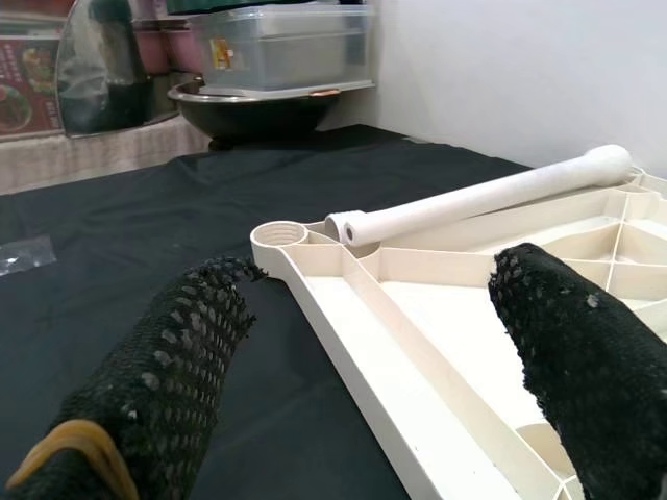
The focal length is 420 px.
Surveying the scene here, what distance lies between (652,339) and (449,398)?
168 millimetres

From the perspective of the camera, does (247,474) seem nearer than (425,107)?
Yes

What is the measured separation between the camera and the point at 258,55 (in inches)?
27.91

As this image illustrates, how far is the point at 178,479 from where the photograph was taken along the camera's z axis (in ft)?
0.213

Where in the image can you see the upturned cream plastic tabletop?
(437, 314)

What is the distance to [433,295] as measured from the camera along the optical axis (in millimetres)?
321

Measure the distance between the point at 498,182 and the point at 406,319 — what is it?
22.1cm

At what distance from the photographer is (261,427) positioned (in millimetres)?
227

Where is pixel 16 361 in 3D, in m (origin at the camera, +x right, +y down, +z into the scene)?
(-0.215, 0.080, 0.280)

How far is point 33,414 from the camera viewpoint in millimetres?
241

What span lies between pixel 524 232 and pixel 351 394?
0.879 feet

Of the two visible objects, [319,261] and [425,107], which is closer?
[319,261]

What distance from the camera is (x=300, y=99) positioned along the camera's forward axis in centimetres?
75.0

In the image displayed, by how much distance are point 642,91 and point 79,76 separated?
0.990 meters

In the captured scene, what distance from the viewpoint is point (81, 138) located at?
88.3 centimetres

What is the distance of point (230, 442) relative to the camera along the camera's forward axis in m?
0.220

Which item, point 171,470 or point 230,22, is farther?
point 230,22

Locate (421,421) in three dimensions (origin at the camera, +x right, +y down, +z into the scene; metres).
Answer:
(0.045, 0.089, 0.209)
